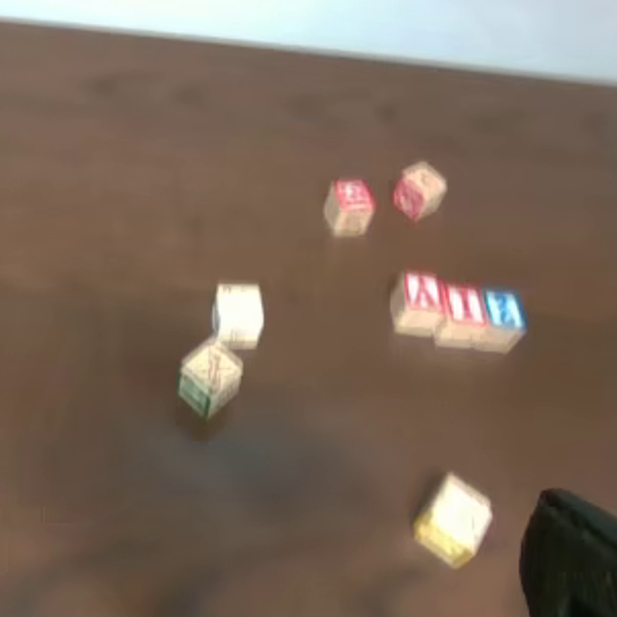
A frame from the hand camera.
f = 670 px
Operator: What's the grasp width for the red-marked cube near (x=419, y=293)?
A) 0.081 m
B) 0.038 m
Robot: B
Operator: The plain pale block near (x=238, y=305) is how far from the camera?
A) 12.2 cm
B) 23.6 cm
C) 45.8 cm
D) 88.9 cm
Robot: C
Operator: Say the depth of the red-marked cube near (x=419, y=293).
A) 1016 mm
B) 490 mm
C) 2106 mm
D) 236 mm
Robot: B
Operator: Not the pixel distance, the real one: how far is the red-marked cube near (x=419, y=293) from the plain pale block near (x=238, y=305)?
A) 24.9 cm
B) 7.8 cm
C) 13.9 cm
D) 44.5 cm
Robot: C
